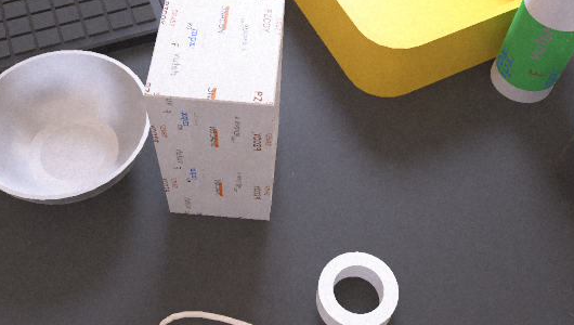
Out of point (159, 60) and the bottle at (553, 16), the one further from the camera is the bottle at (553, 16).
The actual distance between point (237, 80) and the bottle at (553, 16) is close to 23 cm.
distance from the box at (217, 102) to point (281, 151) is roughly 15 cm
Point (433, 321) lies at a distance from point (173, 85) of about 22 cm.
